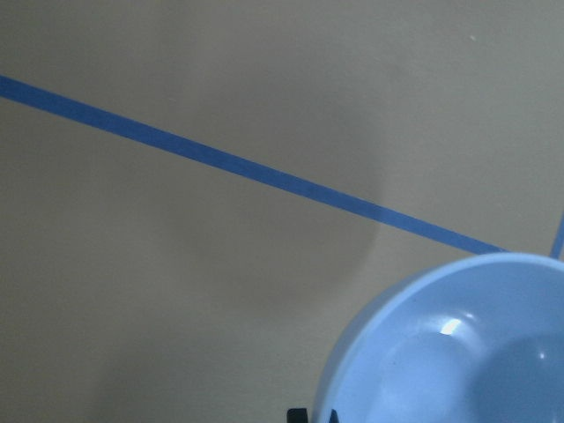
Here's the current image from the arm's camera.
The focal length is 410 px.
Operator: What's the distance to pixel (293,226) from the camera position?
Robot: Approximately 24.9 centimetres
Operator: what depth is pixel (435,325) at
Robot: Approximately 19.5 centimetres
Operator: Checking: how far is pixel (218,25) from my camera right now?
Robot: Approximately 22.3 centimetres
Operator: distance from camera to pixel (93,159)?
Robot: Approximately 21.4 centimetres
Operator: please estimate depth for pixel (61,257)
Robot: Approximately 21.5 centimetres
